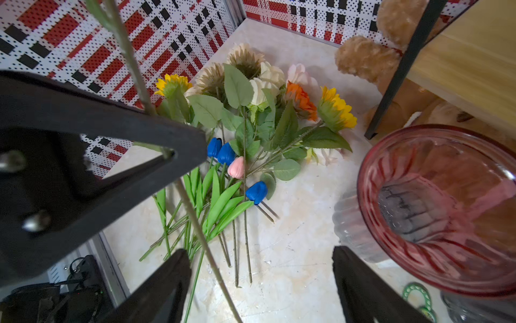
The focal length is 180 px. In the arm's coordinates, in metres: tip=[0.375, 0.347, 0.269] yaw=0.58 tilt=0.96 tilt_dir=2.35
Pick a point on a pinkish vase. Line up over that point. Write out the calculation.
Pinkish vase: pixel (436, 209)
Spot straight below the gripper: (299, 258)
Error right in the picture ≈ 0.126 m
Error up in the picture ≈ 0.034 m
Picture right, in the arm's axes = (cos(yaw), sin(yaw)) = (cos(0.58), sin(0.58)) = (0.836, 0.548)
Picture up, in the arm's axes = (-sin(yaw), cos(yaw)) = (-0.548, 0.836)
Move = error right × picture right + error up × picture up = 0.126 × (0.836, 0.548) + 0.034 × (-0.548, 0.836) = (0.087, 0.097) m
New position = tip + move = (0.375, 0.347) + (0.087, 0.097) = (0.462, 0.444) m
Distance to move = √(0.087² + 0.097²) = 0.130 m
Lined up before moving (within 0.02 m)? 0.130 ≥ 0.02, so no
